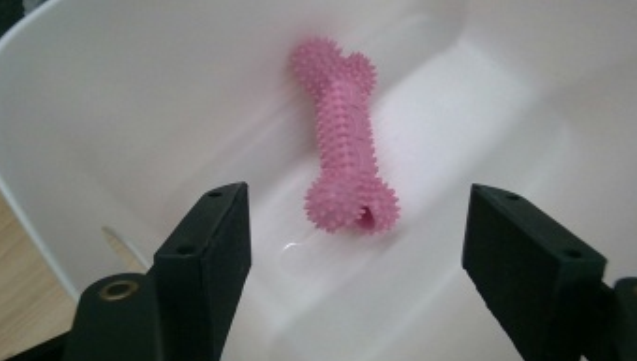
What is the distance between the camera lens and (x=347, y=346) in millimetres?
227

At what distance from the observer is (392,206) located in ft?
0.73

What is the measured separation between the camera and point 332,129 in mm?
230

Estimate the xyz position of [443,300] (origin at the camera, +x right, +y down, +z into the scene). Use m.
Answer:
(0.073, 0.070, 0.235)

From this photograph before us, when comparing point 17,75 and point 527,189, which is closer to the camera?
point 17,75

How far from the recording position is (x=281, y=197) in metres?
0.26

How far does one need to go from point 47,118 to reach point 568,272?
0.16 meters

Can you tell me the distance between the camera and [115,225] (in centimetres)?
16.2

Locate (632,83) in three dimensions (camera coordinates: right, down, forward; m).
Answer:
(0.171, -0.053, 0.220)

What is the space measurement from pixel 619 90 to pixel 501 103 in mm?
65

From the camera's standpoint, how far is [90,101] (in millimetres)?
157

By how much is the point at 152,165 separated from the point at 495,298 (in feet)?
0.59

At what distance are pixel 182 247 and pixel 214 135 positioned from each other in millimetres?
182

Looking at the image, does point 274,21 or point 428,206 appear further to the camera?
point 428,206

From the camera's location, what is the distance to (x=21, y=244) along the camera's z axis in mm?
253

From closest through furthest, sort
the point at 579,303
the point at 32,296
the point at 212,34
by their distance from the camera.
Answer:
1. the point at 579,303
2. the point at 212,34
3. the point at 32,296

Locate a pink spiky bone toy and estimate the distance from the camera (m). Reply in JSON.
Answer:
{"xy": [343, 139], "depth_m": 0.226}

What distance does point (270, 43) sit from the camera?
0.23m
